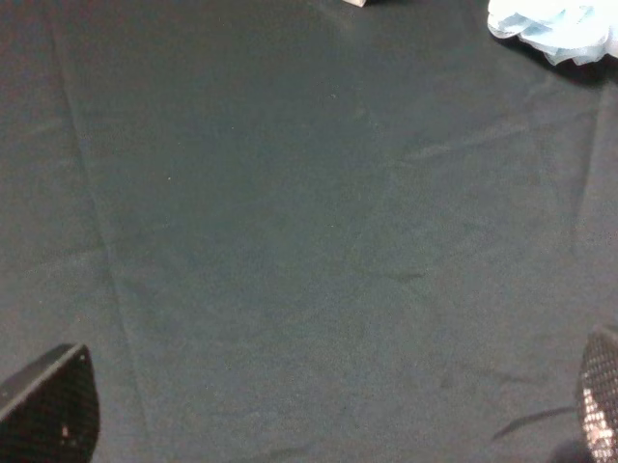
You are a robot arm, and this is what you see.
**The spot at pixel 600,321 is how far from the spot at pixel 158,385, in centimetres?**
About 27.1 centimetres.

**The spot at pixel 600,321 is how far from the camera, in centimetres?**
About 37.1 centimetres.

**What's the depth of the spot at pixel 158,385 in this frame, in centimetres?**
About 33.8 centimetres.

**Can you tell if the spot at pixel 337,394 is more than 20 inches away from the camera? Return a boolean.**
False

